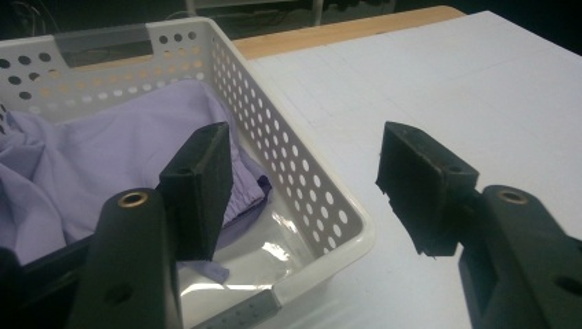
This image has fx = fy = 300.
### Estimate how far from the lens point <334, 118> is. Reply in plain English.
From the lens, point <334, 118> is about 350mm away.

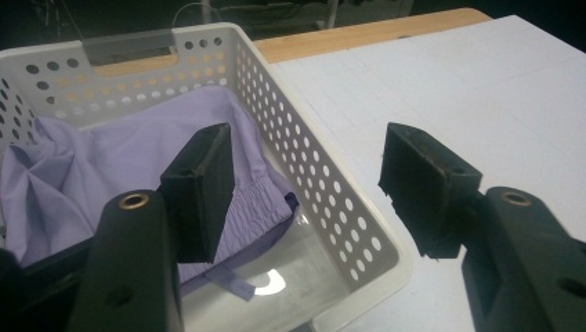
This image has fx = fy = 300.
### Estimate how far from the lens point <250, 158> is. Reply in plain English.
From the lens, point <250, 158> is about 238mm away.

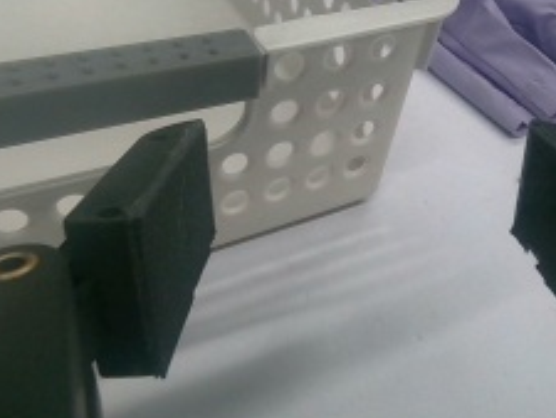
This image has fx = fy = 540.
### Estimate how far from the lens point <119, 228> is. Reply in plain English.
From the lens, point <119, 228> is about 76mm away.

